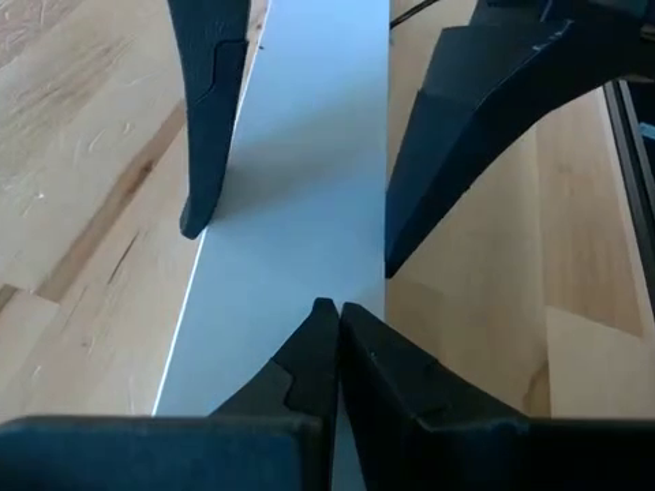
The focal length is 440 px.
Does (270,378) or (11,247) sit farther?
(11,247)

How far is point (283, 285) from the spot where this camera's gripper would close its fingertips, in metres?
0.02

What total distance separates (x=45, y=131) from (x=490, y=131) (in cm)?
20.9

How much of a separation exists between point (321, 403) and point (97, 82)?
236 millimetres

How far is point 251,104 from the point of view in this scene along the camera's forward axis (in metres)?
0.14

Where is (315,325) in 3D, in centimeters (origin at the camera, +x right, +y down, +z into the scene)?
(-0.3, 1.6, 9.1)

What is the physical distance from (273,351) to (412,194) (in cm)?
5.1

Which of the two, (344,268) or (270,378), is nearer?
(270,378)

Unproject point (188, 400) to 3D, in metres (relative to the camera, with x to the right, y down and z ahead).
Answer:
(-0.031, 0.035, 0.096)

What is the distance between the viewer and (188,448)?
34 millimetres

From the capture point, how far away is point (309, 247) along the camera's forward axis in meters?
0.12

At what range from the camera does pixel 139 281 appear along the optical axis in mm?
186

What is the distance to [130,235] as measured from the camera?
19.5 cm

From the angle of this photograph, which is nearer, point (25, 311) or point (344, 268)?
point (344, 268)

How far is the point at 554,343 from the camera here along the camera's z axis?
21.9 cm

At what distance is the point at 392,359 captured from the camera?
76mm

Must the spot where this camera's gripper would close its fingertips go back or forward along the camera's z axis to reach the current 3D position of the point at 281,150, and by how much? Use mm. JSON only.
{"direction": "forward", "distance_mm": 26}

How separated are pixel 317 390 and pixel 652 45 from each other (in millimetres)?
89

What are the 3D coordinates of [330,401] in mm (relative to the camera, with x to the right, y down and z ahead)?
(0, 22, 64)

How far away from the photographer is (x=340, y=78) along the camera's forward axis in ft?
0.52

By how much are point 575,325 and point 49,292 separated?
24.3 centimetres

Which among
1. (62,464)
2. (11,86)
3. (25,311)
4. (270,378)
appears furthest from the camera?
(11,86)

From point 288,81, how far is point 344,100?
0.02m

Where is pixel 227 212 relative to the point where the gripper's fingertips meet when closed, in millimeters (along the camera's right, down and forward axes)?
(-29, -29, 11)

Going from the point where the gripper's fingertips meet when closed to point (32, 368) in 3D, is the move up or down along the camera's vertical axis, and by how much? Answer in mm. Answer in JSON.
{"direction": "down", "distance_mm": 27}

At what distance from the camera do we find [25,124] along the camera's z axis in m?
0.21

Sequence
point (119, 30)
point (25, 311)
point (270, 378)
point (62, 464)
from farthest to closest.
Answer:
point (119, 30)
point (25, 311)
point (270, 378)
point (62, 464)
